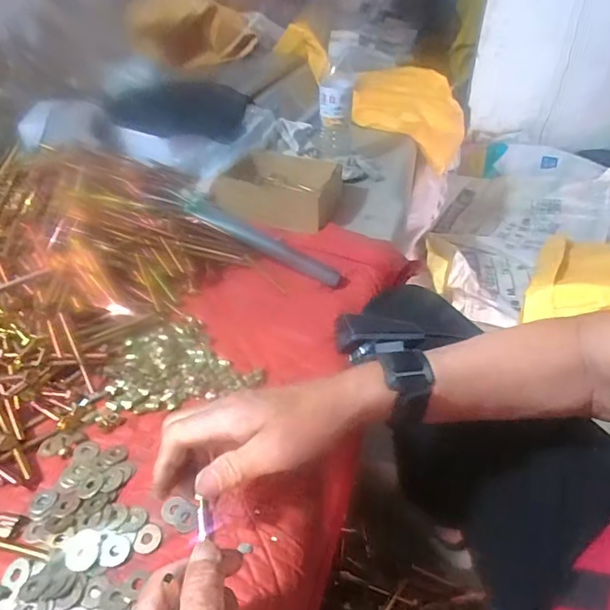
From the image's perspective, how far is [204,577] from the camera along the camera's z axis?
247 millimetres

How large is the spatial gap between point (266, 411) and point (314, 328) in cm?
26.4

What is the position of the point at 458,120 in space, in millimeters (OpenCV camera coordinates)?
(399, -477, 1199)

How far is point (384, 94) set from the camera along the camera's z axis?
125.4cm

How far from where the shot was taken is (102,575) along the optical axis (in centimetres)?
34.4

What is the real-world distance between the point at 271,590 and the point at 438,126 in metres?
1.117

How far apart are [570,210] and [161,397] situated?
1438 millimetres

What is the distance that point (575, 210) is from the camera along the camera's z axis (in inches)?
56.86

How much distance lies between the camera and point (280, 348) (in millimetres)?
536

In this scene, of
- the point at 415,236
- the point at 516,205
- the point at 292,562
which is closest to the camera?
the point at 292,562

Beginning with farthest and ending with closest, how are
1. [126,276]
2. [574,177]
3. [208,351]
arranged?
[574,177]
[126,276]
[208,351]

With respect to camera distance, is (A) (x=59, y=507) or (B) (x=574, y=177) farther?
(B) (x=574, y=177)

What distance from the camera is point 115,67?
4.017 feet

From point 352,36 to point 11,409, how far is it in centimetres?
252.0

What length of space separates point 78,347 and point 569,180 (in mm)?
1489

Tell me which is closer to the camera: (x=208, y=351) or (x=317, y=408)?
(x=317, y=408)

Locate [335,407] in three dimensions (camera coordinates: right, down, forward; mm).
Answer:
(20, 67, 302)

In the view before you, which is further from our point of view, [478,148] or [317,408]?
[478,148]

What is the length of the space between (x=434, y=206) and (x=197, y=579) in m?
1.174

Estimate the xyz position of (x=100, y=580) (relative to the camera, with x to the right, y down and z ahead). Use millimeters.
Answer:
(-151, 203, 341)

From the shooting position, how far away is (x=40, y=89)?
3.692ft

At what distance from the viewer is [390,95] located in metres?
1.259

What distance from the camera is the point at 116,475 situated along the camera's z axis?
408mm
